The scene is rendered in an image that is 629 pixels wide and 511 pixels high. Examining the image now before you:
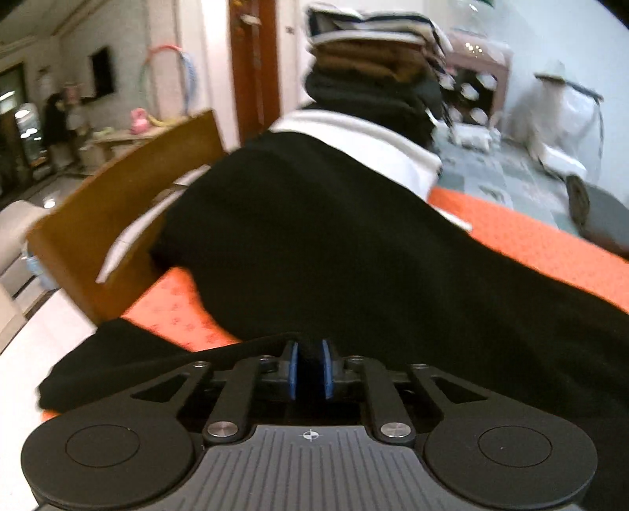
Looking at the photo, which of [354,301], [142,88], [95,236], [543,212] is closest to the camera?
[354,301]

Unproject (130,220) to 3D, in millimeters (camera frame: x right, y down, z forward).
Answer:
(-255, -75, 358)

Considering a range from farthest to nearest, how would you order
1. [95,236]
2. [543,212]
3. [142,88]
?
[142,88] > [543,212] > [95,236]

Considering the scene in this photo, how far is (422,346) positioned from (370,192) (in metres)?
0.169

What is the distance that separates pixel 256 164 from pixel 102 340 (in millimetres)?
253

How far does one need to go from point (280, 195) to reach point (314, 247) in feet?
0.229

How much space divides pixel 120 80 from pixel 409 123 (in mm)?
3608

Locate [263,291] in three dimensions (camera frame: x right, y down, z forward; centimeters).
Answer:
(-4.0, 1.5, 24.6)

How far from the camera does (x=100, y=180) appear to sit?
0.974 ft

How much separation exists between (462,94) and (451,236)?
720 mm

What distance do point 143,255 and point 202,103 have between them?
8.179ft

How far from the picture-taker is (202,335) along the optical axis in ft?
0.805

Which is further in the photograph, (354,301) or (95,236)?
(95,236)

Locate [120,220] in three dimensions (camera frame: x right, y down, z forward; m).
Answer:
(-0.256, -0.071, 0.335)

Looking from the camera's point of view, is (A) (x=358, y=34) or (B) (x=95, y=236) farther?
(A) (x=358, y=34)

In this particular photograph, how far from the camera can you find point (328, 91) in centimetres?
41.7

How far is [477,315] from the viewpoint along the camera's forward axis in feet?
0.749

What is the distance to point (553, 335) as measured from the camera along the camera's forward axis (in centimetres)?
21.5

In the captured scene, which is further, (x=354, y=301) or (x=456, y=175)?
(x=456, y=175)

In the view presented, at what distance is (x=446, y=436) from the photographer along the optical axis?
0.054m

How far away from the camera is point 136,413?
59 mm

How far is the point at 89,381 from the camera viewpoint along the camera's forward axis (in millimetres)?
176

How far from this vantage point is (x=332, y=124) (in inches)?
15.35
